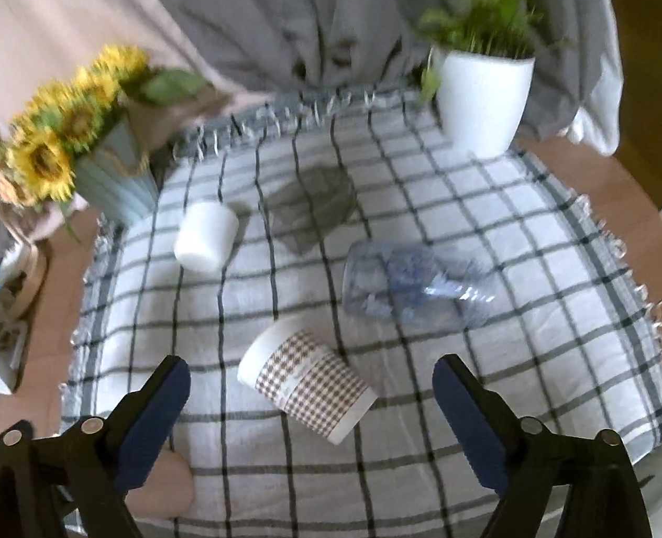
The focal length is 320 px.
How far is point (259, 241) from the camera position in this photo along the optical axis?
0.38m

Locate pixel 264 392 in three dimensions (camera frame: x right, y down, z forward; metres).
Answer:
(-0.050, 0.094, 0.229)

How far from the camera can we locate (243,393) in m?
0.28

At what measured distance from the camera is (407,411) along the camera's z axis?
0.24 metres

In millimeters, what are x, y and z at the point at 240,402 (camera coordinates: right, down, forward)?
(-83, 123, 272)

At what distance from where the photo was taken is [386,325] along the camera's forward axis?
293 mm

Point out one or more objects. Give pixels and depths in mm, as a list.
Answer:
- houndstooth paper cup [309, 393]: 214 mm

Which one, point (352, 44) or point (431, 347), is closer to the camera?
point (431, 347)

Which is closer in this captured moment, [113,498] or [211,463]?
[113,498]

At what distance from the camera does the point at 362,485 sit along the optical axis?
0.705 feet

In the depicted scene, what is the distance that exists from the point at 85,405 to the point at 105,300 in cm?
15.2

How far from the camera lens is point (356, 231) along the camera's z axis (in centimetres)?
36.4

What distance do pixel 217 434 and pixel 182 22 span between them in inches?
23.17

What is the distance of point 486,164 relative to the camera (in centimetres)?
39.5

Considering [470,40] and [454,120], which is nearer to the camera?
[470,40]

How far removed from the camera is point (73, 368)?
1.033 ft

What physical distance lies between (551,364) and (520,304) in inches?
2.67

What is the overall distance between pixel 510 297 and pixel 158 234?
0.46 meters
